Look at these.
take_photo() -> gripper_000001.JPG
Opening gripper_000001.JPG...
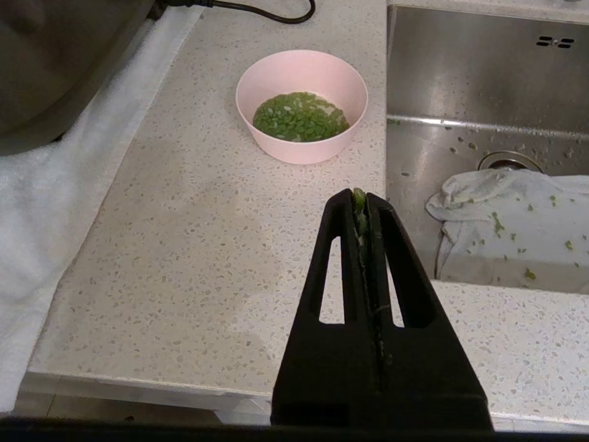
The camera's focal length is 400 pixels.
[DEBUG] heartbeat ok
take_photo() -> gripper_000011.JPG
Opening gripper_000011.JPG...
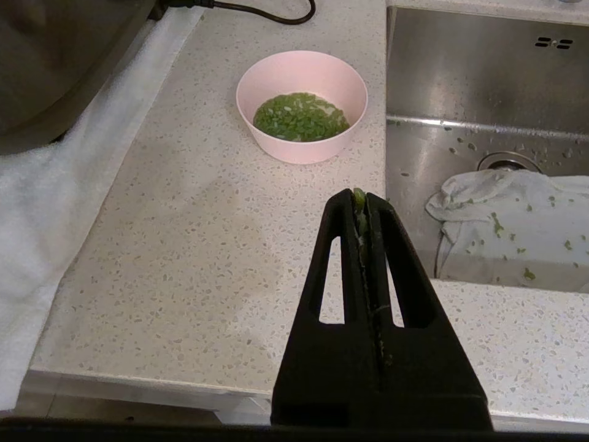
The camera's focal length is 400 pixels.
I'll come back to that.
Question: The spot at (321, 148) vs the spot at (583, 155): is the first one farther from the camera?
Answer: No

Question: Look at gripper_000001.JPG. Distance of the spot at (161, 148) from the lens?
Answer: 380 millimetres

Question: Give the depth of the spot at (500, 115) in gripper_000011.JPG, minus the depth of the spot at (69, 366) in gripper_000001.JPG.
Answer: 320 millimetres

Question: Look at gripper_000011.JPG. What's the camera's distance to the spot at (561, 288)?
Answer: 487 millimetres

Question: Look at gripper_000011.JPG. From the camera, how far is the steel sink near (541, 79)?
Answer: 547 millimetres

